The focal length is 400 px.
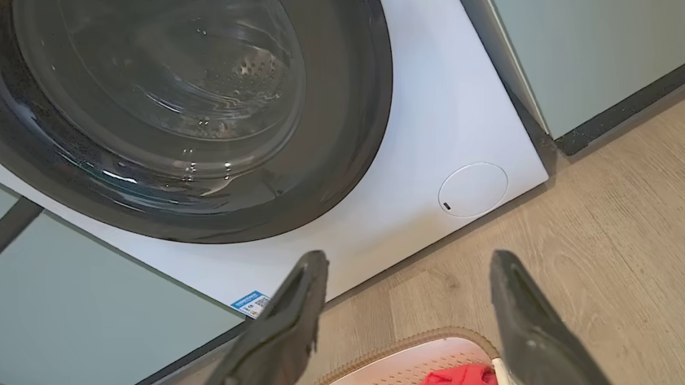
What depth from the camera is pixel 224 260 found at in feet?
2.285

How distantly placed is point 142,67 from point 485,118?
0.431 meters

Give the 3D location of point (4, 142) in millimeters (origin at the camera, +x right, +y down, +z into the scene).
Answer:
(-383, -57, 502)

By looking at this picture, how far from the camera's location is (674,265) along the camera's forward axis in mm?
440

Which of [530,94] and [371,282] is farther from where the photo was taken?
[371,282]

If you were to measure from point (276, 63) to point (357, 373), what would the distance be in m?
0.390

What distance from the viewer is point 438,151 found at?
0.567m

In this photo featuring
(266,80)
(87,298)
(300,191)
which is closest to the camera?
(266,80)

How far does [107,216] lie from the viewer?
0.589 meters

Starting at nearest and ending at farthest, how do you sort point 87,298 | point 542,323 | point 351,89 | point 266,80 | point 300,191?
point 542,323 < point 351,89 < point 266,80 < point 300,191 < point 87,298

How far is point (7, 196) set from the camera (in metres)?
0.603

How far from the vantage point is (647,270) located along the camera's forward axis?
459mm

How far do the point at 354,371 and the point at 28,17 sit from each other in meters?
0.521

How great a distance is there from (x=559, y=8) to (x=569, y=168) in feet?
0.920

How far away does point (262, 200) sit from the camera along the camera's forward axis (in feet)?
1.907

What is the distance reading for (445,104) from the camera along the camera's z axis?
52.1 cm

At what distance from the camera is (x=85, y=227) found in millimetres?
642

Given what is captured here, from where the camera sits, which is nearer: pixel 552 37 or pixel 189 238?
pixel 552 37

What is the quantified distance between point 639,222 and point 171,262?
2.350ft

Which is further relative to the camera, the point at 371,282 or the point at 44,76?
the point at 371,282

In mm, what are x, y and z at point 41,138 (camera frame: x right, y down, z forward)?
(-355, -64, 521)

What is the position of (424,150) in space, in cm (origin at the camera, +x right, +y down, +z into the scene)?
(11.6, -6.1, 56.4)

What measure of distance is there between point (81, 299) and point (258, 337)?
0.821m
